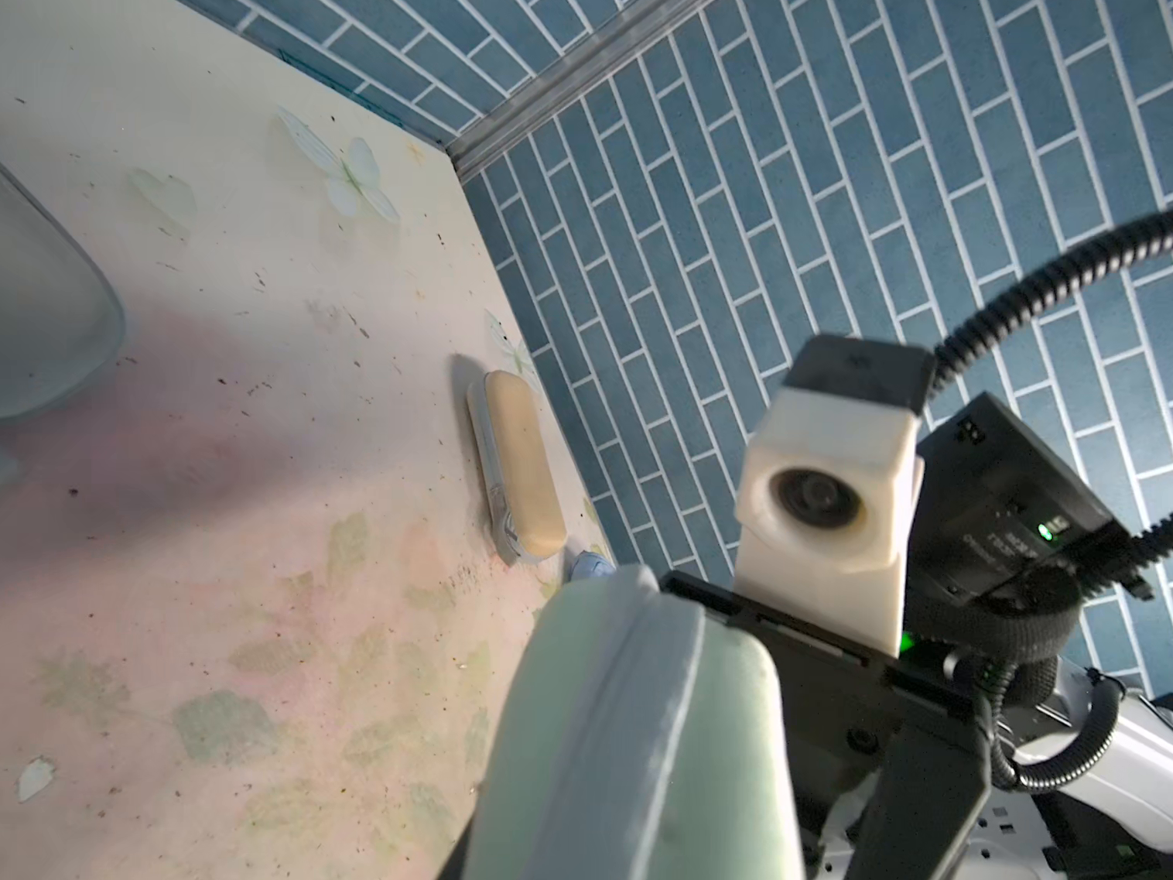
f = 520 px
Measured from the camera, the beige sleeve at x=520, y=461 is 47cm away.
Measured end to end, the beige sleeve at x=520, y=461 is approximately 17cm.
